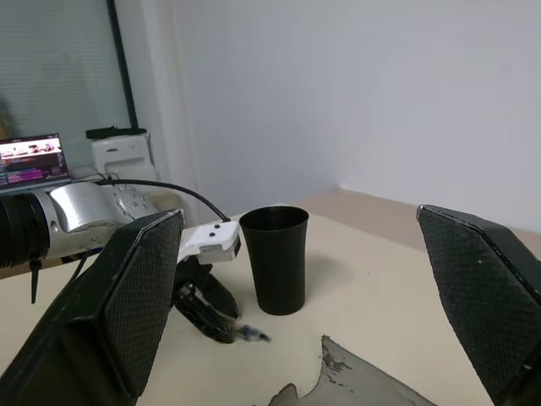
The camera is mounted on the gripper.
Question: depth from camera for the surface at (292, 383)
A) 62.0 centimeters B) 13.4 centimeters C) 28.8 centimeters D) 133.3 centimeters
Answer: C

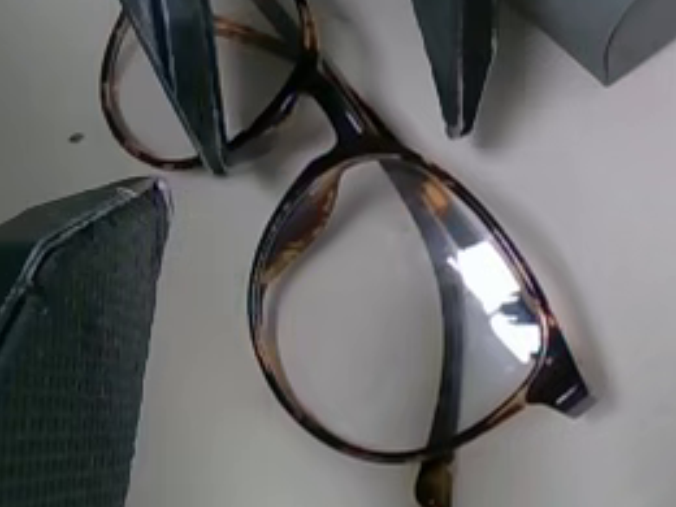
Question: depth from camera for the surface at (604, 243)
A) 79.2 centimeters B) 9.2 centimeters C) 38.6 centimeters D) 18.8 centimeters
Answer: D

